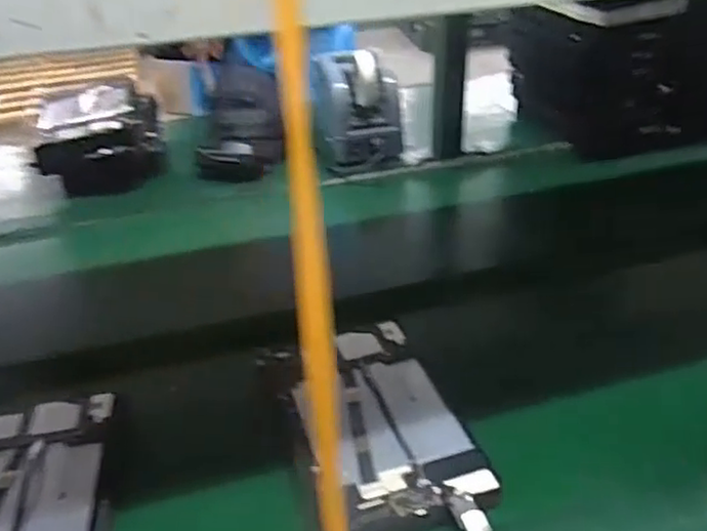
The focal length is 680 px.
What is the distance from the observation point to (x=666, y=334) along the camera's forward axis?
115.7cm

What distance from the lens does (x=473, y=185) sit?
1165 millimetres

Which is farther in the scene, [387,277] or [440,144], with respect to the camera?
[387,277]

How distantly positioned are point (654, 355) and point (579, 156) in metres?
0.365

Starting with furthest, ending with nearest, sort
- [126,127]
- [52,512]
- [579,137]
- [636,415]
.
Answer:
[579,137] → [126,127] → [636,415] → [52,512]

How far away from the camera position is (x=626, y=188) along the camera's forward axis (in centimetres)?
114.6

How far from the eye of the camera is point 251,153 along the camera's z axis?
1.117 meters

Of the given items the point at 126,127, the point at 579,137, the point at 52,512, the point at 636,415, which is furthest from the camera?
the point at 579,137

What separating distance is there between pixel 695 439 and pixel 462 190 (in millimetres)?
645

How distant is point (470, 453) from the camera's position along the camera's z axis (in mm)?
582

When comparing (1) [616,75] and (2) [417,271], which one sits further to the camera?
(2) [417,271]

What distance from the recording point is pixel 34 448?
1.980 feet

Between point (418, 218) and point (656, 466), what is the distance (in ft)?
2.173

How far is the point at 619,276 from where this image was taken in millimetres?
1190

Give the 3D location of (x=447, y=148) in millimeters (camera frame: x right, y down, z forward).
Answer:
(152, -189, 1112)

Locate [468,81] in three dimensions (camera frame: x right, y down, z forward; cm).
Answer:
(22.2, -35.1, 131.8)

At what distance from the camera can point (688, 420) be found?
0.606 metres

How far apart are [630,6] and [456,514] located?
80.4 cm

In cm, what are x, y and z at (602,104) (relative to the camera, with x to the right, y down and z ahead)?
(39.6, -25.5, 108.9)

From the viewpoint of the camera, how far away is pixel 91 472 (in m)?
0.577

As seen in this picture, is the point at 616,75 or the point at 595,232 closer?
the point at 616,75

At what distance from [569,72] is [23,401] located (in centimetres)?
91.6

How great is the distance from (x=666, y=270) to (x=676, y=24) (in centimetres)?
38.7
